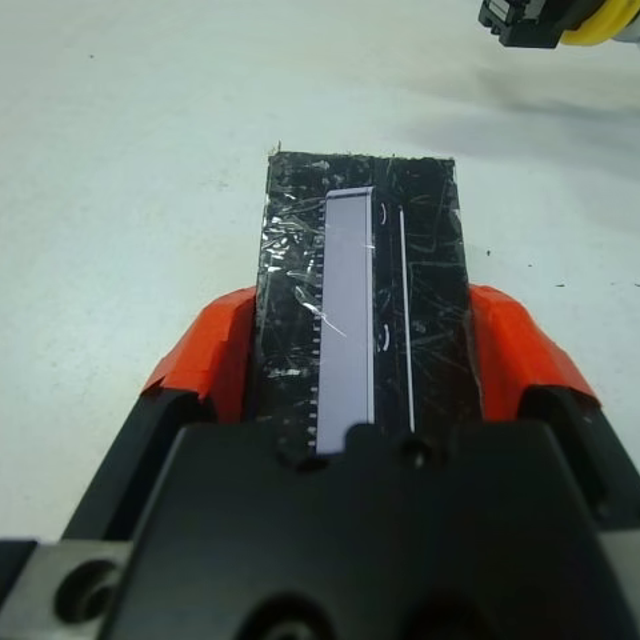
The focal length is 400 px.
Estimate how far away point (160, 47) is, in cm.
23.9
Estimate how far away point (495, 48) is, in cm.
27.1
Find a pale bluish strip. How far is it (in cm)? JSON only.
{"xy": [351, 306], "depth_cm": 11.6}
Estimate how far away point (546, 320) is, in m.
0.155
